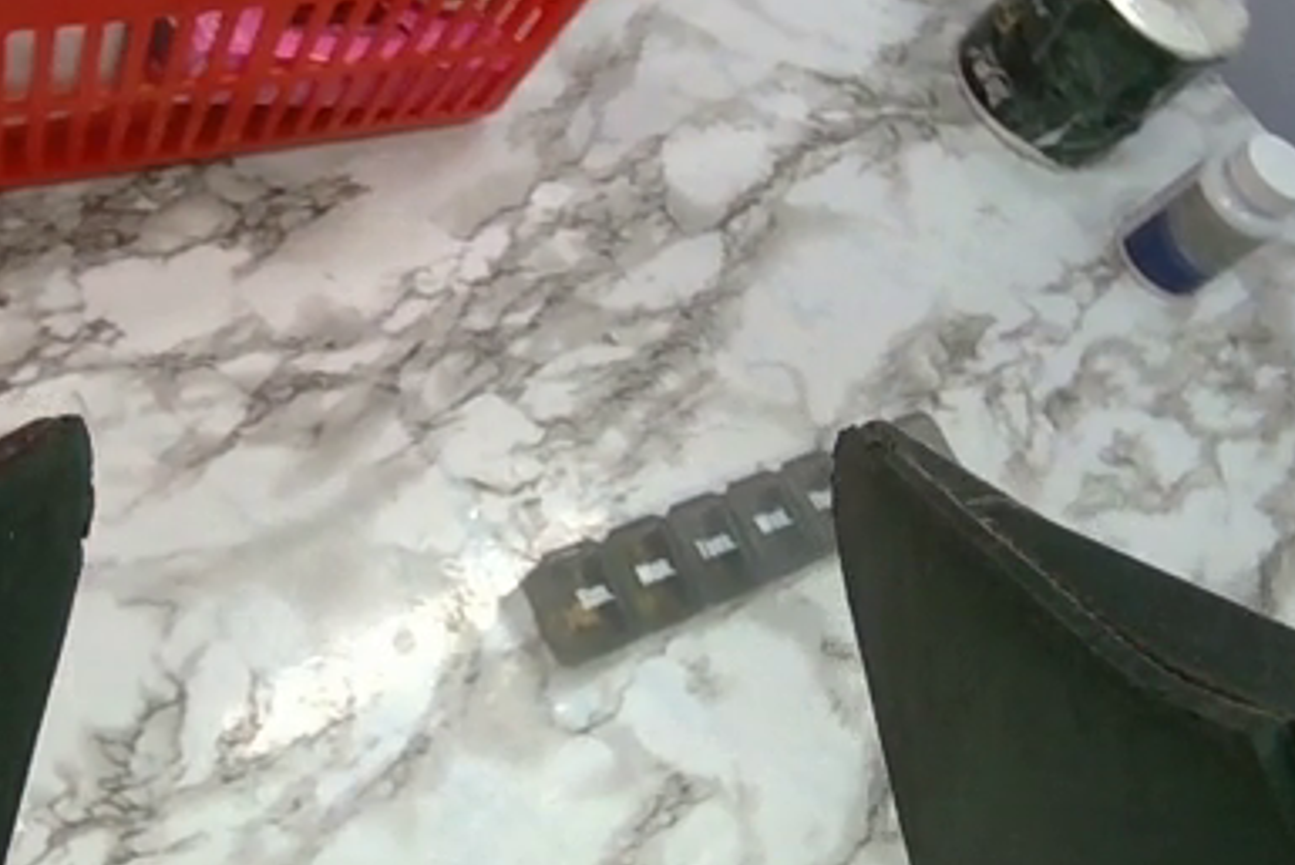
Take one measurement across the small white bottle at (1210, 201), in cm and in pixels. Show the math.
Physical span ≈ 4.7 cm
Edges: (1190, 172), (1245, 253)
Span in pixels = √((1245 − 1190)² + (253 − 172)²) = 98 px
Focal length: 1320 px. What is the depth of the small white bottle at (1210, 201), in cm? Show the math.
Distance from the camera = focal length × physical span / span in pixels = 1320 × 4.7 / 98 = 63.3 cm
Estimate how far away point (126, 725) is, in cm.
41.3
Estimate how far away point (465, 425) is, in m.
0.508
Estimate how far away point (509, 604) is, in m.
0.477
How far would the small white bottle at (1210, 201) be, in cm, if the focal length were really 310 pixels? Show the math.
Distance from the camera = focal length × physical span / span in pixels = 310 × 4.7 / 98 = 14.9 cm
